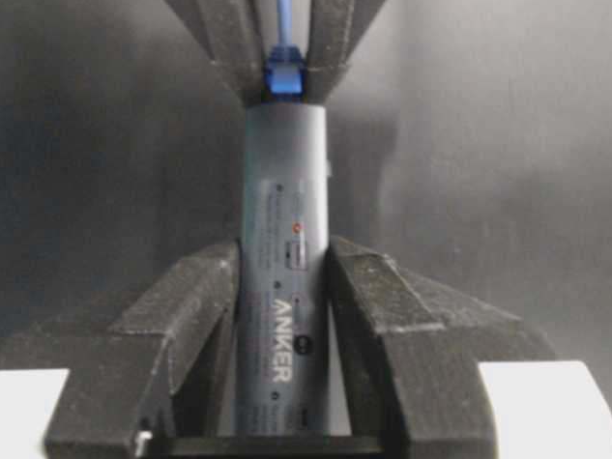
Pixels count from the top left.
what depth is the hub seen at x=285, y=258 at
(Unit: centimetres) roughly 14.3 cm
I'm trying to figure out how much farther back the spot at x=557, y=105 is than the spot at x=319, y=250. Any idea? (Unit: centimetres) roughly 5.4 cm
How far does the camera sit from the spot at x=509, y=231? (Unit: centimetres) roughly 19.6 cm
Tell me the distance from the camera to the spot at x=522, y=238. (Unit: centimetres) roughly 19.6 cm
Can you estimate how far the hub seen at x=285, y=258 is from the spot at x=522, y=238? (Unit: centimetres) roughly 9.0 cm
